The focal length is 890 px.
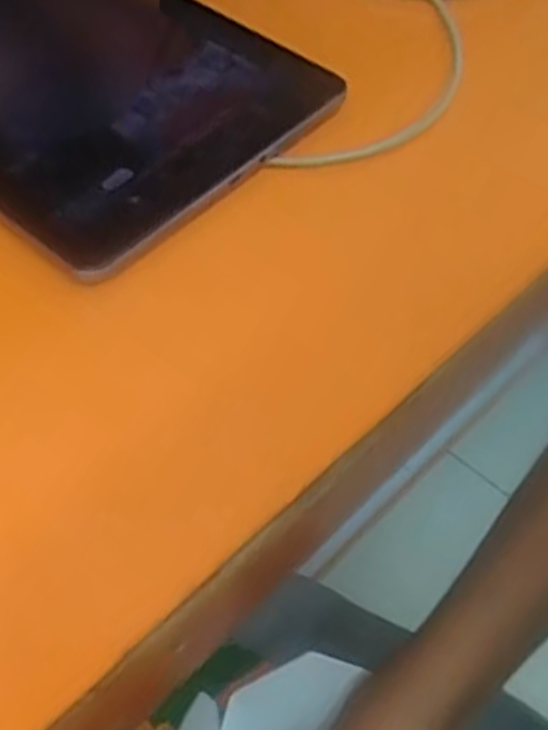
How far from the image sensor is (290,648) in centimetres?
57.9

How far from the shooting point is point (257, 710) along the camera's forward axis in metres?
0.39

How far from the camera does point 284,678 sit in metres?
0.38

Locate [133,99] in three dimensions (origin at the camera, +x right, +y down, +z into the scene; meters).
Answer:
(-0.065, -0.123, 0.413)

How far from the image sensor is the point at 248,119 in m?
0.41

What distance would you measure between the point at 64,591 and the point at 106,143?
20.3 cm

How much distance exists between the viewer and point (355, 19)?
1.623ft

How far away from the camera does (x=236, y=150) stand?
398mm

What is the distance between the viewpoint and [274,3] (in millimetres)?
495

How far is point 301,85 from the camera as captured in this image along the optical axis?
425mm

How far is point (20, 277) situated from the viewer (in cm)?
37.9

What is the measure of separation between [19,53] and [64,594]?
254 mm

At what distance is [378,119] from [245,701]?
1.076 ft

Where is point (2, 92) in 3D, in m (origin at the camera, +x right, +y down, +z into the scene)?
(-0.125, -0.125, 0.407)

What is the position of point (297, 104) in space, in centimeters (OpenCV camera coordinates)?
(1.1, -12.0, 41.4)
